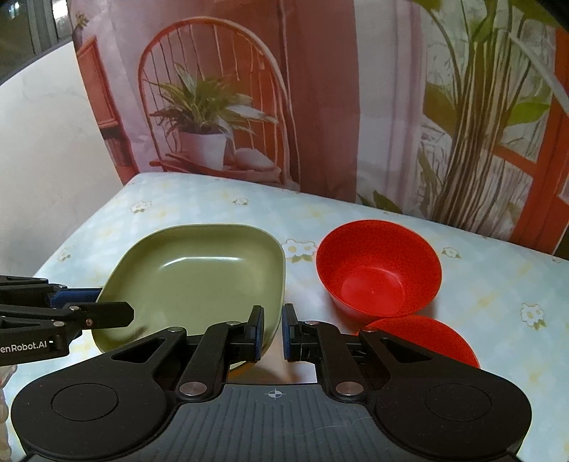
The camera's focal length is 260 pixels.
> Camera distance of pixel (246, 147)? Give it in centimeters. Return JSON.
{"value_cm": 49.4}
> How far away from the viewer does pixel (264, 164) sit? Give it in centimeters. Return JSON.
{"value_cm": 50.7}
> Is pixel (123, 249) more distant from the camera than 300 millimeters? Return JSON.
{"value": true}
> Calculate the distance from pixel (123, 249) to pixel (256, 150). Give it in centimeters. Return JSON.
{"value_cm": 30.2}
